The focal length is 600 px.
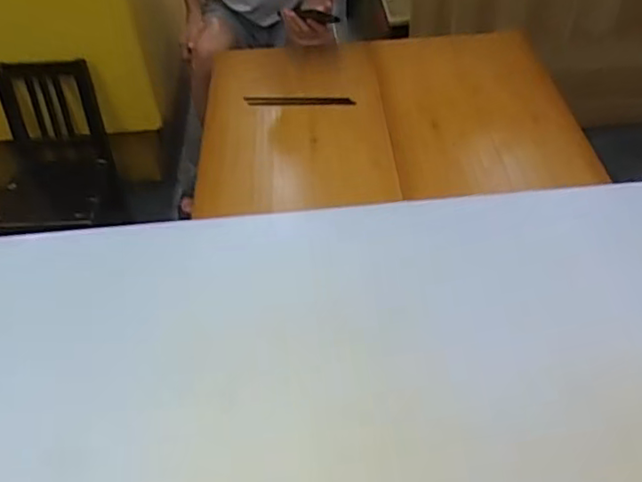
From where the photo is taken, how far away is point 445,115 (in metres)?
1.296

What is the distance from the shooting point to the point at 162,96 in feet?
7.062

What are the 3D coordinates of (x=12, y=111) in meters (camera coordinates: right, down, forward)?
(-0.841, -0.352, 1.622)

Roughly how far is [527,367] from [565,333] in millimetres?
74

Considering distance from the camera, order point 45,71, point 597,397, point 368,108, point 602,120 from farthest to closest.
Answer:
point 602,120 > point 45,71 > point 368,108 > point 597,397

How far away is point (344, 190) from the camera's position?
115.1 cm

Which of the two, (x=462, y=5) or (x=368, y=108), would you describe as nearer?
(x=368, y=108)

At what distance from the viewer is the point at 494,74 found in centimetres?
140.7

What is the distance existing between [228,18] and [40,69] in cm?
61.3

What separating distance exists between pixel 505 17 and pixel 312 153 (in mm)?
994

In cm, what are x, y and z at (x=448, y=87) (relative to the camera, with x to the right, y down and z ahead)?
(29.3, -35.3, 137.0)

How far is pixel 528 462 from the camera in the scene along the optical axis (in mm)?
605

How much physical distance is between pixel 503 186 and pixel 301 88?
1.791 feet

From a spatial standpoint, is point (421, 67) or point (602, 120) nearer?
point (421, 67)

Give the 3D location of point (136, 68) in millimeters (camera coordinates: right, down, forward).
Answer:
(-541, -504, 1746)

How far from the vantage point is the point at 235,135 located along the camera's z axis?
1.293m

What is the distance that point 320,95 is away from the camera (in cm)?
139.0

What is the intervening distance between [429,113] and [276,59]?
45.0 centimetres

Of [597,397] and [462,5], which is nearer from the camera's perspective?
[597,397]

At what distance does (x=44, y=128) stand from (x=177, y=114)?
2.084 feet

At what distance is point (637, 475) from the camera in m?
0.574

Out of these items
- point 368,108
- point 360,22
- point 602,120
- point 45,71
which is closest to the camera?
point 368,108

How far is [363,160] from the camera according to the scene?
3.967 ft
